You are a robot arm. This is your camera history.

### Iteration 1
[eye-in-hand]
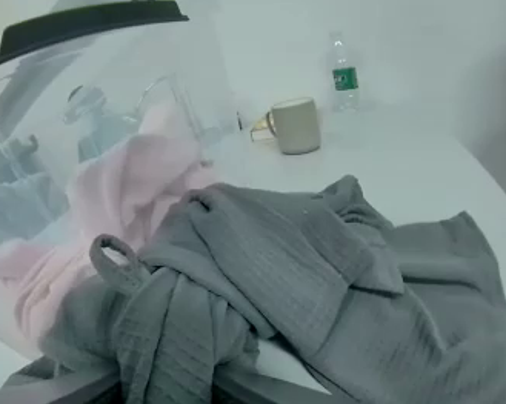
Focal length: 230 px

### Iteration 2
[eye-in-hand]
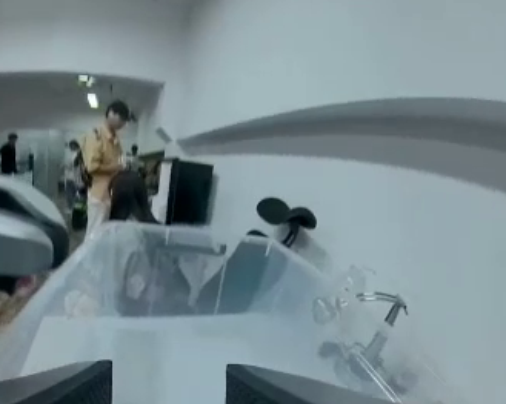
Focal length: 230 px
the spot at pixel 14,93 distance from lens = 302.6 cm
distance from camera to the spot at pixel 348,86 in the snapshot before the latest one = 66.8 cm
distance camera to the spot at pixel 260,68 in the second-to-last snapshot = 78.0 cm
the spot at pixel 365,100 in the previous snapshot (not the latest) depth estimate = 73.7 cm
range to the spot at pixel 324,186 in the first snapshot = 36.5 cm
